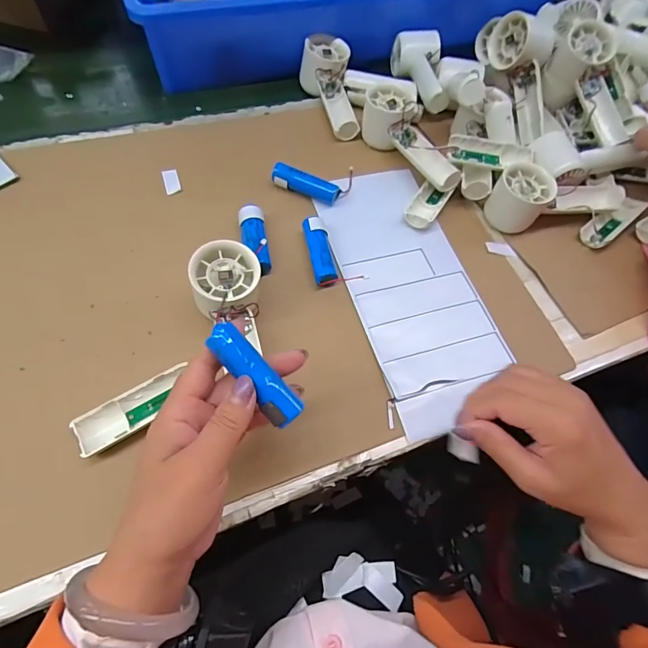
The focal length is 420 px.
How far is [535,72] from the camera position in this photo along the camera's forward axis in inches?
19.86

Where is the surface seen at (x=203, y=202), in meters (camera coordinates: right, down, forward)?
(-0.130, -0.131, 0.456)

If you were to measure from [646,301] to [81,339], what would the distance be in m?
0.55

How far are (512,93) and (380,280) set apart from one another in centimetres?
32.4

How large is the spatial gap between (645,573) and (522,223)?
33.2 centimetres

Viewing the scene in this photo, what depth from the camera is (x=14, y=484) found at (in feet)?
1.05

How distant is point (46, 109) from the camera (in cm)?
61.0

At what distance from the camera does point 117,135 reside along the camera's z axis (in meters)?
0.48

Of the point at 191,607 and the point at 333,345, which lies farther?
the point at 333,345

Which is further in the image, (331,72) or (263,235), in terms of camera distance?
(331,72)

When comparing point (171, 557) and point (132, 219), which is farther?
point (132, 219)

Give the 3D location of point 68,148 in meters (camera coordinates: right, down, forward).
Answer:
(-0.279, -0.192, 0.461)

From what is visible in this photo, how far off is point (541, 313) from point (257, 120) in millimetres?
402

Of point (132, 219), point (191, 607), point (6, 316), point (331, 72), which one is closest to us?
point (191, 607)

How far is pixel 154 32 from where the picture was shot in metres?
0.48

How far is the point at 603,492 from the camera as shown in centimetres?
26.2

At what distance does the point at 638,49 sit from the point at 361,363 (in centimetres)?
53.4

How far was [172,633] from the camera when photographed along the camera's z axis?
0.23 m

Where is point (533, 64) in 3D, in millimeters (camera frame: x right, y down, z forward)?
(250, -310, 504)

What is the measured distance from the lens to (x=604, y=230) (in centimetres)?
48.5

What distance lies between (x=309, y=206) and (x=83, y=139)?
0.27 meters

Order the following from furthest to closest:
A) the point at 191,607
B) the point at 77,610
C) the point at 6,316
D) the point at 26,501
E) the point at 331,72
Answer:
1. the point at 331,72
2. the point at 6,316
3. the point at 26,501
4. the point at 191,607
5. the point at 77,610

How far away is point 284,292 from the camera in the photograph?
1.332 feet
